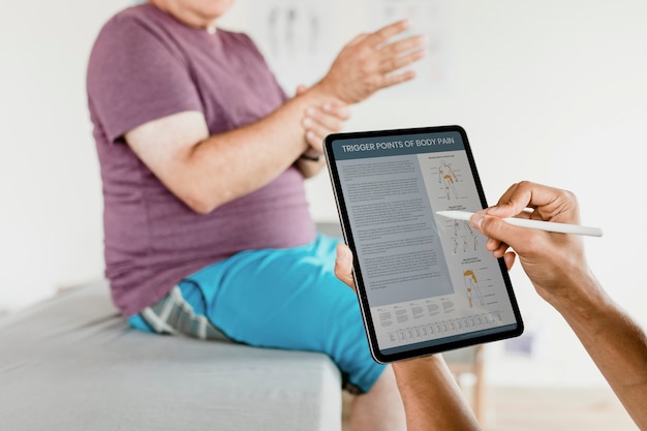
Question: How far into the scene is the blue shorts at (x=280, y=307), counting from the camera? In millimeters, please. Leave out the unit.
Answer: 1957

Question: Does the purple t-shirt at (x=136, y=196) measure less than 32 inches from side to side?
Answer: Yes.

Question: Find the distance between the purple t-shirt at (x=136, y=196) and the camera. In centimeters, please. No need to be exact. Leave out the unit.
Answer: 207

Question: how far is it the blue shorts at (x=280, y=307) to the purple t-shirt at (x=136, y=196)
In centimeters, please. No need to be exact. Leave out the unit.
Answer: 38

